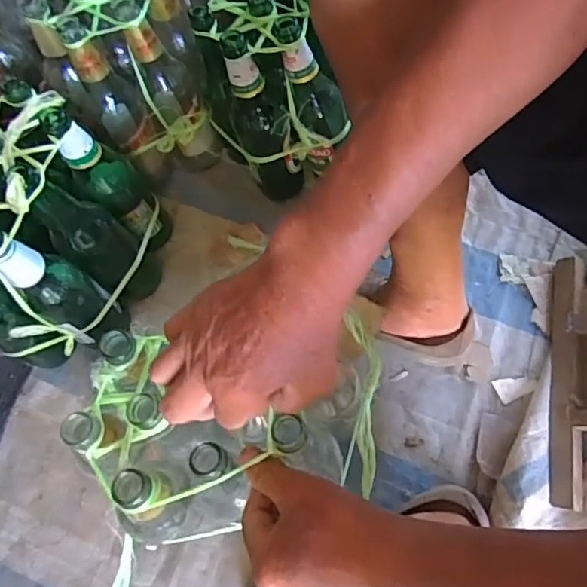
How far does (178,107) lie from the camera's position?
0.702 meters

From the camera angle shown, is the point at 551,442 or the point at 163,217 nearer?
the point at 551,442

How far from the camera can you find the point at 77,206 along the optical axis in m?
0.606

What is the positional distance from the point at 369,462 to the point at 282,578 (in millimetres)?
167

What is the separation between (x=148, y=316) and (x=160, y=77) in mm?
316

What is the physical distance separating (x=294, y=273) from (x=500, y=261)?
1.620 ft

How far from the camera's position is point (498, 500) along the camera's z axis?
0.598 meters

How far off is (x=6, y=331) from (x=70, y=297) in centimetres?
8.5

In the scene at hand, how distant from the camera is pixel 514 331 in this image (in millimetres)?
686

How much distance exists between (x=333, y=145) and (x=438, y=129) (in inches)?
16.45

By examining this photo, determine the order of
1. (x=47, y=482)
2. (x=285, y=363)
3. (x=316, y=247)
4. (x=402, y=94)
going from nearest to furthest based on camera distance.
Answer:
1. (x=402, y=94)
2. (x=316, y=247)
3. (x=285, y=363)
4. (x=47, y=482)

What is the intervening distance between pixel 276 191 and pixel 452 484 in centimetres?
45.5

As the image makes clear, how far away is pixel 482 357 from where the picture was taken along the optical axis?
0.682 meters

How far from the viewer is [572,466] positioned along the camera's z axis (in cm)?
61.2

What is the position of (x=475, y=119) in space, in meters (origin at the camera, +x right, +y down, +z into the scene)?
(0.099, -0.095, 0.272)

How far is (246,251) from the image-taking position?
0.744 meters

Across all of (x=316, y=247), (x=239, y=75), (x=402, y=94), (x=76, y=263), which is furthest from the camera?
(x=76, y=263)

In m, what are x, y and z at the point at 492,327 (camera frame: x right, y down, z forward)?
(0.266, 0.041, 0.691)

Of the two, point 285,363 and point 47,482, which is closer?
point 285,363

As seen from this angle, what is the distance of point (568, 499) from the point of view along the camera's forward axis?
602 mm

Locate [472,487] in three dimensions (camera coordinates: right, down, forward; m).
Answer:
(0.218, 0.227, 0.643)

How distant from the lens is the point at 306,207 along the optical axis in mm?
312
